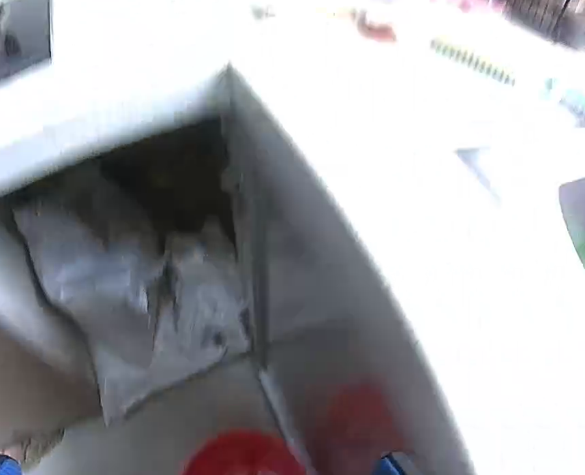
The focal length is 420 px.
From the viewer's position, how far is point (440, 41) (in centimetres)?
35.7

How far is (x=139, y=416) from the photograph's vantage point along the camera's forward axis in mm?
866

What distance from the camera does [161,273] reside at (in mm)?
685

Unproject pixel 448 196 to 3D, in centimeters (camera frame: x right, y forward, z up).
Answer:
(8.8, 22.3, 2.6)

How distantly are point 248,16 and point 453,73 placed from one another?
191 millimetres

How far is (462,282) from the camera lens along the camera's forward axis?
0.619ft

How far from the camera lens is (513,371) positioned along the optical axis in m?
0.163

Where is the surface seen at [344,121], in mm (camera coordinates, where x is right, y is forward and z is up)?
(35, 258, 74)

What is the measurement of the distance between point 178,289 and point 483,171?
0.638 m

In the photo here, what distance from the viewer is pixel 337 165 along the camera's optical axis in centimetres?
23.2

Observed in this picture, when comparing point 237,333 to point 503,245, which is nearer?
point 503,245

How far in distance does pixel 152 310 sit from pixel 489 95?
641 mm

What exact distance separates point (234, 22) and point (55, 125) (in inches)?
7.43

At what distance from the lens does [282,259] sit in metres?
0.423

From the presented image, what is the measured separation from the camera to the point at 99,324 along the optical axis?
25.86 inches

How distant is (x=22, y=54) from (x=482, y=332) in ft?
1.496

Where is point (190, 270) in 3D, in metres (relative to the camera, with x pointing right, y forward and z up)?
(-0.176, 0.705, -0.057)

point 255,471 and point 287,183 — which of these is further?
point 255,471

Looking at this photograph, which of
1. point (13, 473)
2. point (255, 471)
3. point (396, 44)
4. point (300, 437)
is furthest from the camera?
point (255, 471)

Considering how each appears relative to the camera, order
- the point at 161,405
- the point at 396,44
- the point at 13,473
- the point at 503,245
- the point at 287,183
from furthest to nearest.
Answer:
the point at 161,405
the point at 396,44
the point at 287,183
the point at 503,245
the point at 13,473

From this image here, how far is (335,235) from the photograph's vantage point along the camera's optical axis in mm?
226

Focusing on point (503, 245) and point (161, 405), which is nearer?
point (503, 245)

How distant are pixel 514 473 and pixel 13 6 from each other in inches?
29.71
